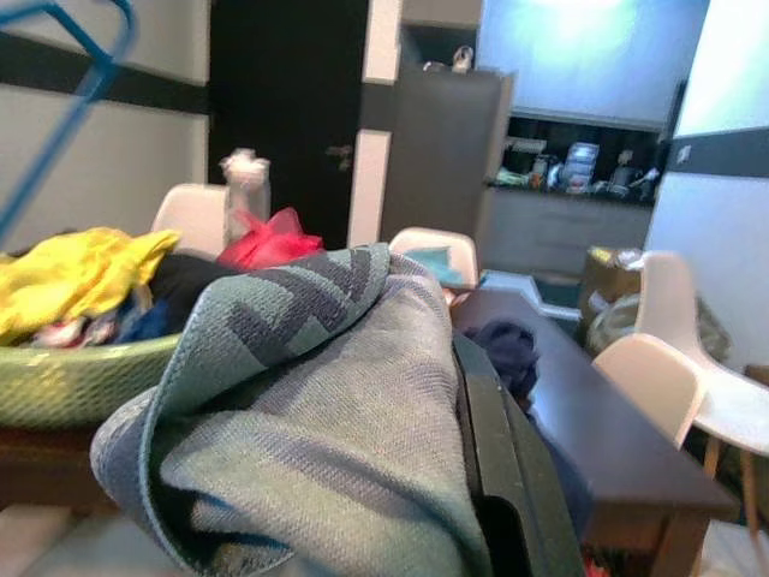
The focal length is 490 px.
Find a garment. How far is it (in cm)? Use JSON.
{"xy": [302, 410], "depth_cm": 7.1}
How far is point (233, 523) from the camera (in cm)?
6.2
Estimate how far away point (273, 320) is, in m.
0.075
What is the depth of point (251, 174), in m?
0.817
